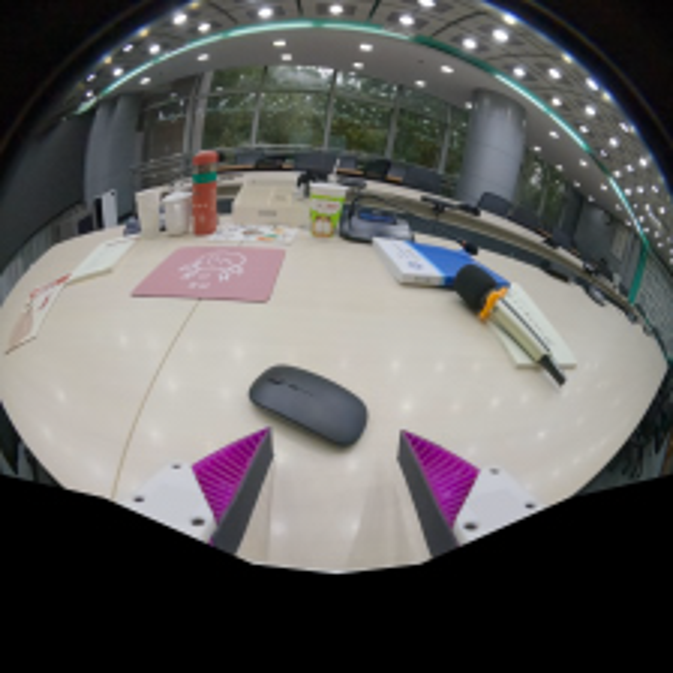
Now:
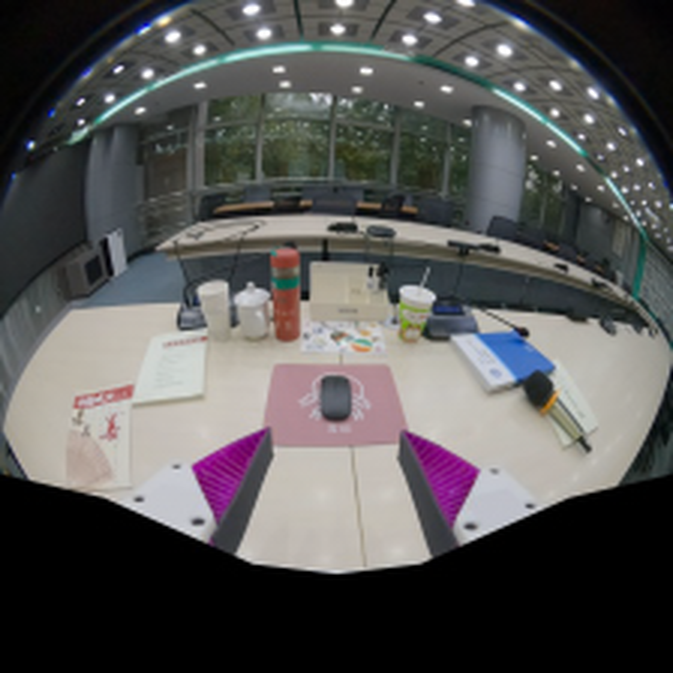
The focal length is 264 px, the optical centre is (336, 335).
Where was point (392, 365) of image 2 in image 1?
[289, 250]
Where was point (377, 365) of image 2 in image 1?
[273, 249]
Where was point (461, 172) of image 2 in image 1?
[459, 155]
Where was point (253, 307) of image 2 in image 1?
[174, 202]
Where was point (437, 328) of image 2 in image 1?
[358, 231]
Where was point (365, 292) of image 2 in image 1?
[288, 198]
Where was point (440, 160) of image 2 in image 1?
[441, 142]
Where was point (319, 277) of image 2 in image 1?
[249, 189]
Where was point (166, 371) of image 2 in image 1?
[97, 259]
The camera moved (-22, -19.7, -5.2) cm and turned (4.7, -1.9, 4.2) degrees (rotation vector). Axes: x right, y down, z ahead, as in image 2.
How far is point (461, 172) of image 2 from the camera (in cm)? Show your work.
Same point in image 1: (459, 155)
Lens distortion: too large to triangulate
Estimated depth ≈ 442.7 cm
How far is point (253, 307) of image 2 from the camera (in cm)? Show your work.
Same point in image 1: (174, 202)
Lens distortion: too large to triangulate
Estimated depth ≈ 59.1 cm
